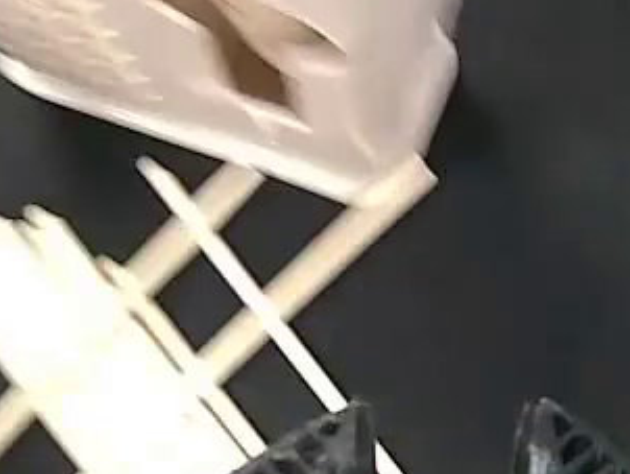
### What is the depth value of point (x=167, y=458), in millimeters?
301 millimetres.

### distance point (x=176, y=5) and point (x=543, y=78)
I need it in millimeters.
141 millimetres.

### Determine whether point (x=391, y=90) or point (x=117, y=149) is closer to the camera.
Point (x=391, y=90).

